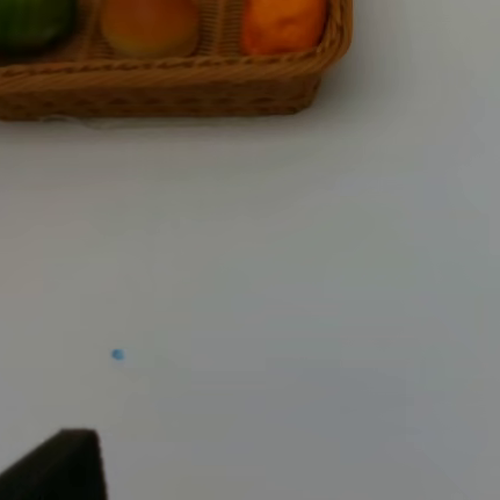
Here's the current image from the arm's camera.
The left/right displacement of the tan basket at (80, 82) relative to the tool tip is 16.0 centimetres to the left.
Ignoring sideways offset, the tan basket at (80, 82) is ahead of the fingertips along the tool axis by 34.4 centimetres.
